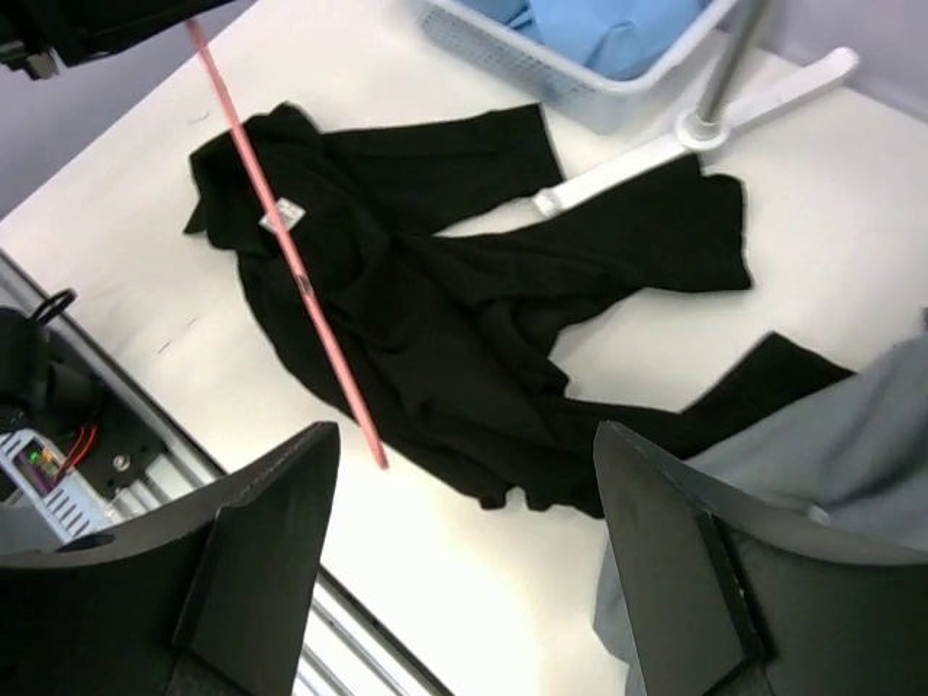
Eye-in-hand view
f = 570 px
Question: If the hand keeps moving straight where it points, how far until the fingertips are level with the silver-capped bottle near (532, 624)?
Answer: Not in the image.

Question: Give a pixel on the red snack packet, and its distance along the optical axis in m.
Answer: Can't see any red snack packet.

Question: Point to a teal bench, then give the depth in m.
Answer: No teal bench in this image.

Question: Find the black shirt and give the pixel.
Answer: (435, 312)

